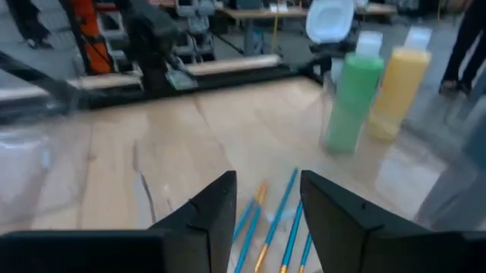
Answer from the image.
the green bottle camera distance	30.1 cm
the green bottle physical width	4.8 cm
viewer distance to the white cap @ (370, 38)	29.6 cm
